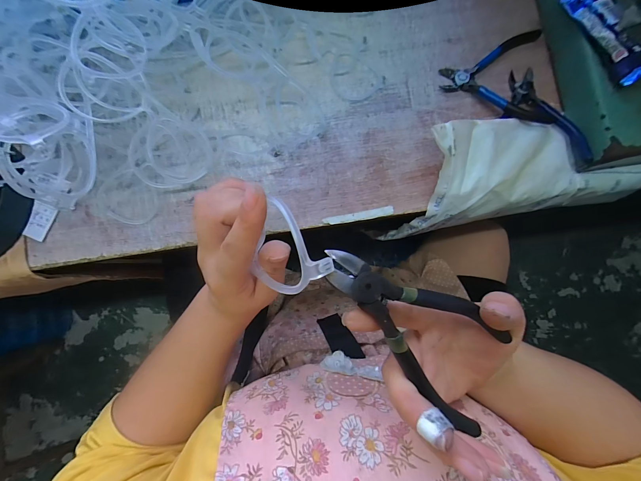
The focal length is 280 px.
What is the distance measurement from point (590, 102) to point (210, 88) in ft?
1.328

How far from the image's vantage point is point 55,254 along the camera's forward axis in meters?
0.308

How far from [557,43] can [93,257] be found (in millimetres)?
562

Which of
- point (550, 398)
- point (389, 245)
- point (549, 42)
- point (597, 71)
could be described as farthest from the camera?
point (389, 245)

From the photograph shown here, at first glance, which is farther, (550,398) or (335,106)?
(335,106)

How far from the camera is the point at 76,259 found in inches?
12.15

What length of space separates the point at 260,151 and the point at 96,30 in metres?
0.166

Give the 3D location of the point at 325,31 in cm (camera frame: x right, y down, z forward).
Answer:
(0.6, -24.1, 32.0)

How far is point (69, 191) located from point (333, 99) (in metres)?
0.315

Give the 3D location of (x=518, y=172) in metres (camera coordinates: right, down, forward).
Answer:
(0.209, -0.072, 0.294)

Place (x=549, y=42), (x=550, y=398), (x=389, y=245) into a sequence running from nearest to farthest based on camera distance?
(x=550, y=398) → (x=549, y=42) → (x=389, y=245)

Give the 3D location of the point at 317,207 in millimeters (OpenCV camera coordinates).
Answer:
(-3, -37, 309)

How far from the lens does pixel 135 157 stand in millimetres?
273

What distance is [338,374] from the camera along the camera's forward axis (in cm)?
24.2

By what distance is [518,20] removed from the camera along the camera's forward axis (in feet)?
1.053

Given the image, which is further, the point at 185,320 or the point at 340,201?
the point at 340,201

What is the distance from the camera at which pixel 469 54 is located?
0.319m

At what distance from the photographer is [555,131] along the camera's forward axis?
303 millimetres

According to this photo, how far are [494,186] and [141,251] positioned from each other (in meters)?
0.388

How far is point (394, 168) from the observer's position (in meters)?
0.311

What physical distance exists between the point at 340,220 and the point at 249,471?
0.223 meters

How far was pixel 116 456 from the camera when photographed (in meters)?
0.223

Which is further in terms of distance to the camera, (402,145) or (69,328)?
(69,328)
